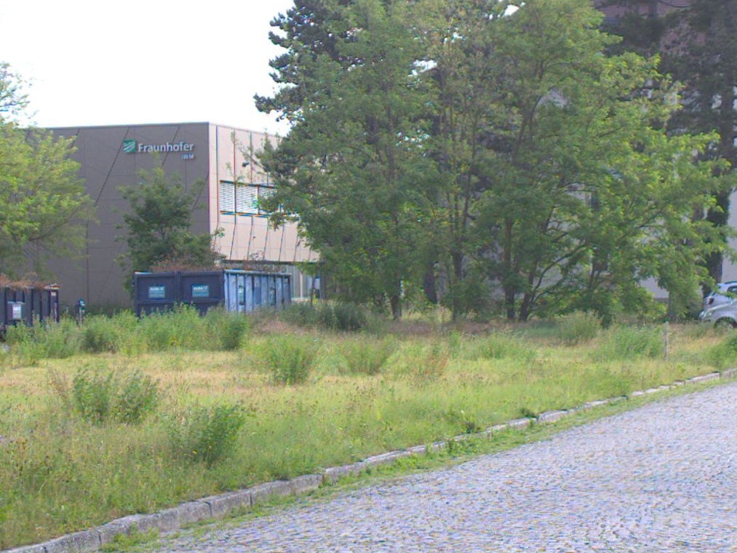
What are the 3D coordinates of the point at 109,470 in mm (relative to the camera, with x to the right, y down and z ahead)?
(-1889, 1404, 17833)

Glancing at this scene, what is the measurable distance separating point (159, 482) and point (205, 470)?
52 cm

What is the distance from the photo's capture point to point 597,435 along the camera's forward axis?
86.0 feet

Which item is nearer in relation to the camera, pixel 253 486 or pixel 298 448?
pixel 253 486

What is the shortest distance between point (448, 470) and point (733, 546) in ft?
25.7

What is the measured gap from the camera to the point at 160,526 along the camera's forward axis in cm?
1624

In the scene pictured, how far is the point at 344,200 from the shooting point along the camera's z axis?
6845 cm

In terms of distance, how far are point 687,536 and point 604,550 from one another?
87cm

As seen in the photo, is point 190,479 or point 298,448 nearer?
point 190,479

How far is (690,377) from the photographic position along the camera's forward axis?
3882 centimetres

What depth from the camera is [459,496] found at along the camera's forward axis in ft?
61.7

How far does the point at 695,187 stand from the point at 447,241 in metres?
6.85

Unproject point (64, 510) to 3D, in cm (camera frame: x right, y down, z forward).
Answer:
(-197, 150, 1581)

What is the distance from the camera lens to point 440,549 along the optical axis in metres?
14.5

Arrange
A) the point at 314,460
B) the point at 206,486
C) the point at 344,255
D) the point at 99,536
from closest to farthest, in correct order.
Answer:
the point at 99,536 → the point at 206,486 → the point at 314,460 → the point at 344,255

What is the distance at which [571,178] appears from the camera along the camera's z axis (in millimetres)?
66202

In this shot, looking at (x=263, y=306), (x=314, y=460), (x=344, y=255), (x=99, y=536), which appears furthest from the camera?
(x=344, y=255)

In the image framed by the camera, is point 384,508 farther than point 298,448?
No

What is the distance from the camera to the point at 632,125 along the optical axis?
67.6 metres

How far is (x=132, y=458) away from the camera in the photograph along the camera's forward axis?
18.7 meters

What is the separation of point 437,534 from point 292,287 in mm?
51267

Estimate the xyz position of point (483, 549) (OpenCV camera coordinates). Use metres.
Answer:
(0.69, 1.60, 14.55)

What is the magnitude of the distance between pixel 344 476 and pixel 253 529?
4056mm
